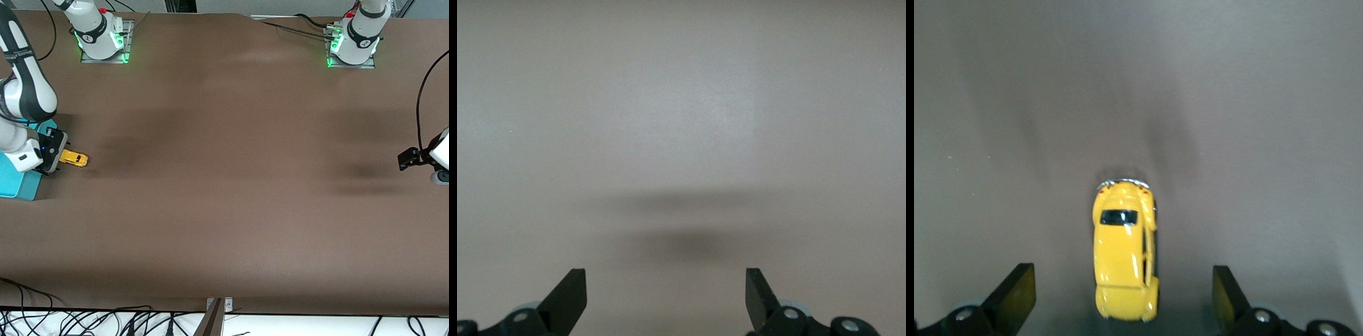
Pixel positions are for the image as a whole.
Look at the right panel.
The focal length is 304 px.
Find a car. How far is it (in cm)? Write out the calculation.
Position in the image: (1123, 258)
Endpoints: (1122, 179), (1128, 320)
Span in pixels = sqrt((1128 - 1122)^2 + (320 - 179)^2) = 141 px
Physical span ≈ 9.5 cm
Distance = focal length * physical span / span in pixels = 304 * 9.5 / 141 = 20.5 cm
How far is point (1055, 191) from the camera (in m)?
0.238
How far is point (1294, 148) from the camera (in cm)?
20.8
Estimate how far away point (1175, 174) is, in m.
0.222
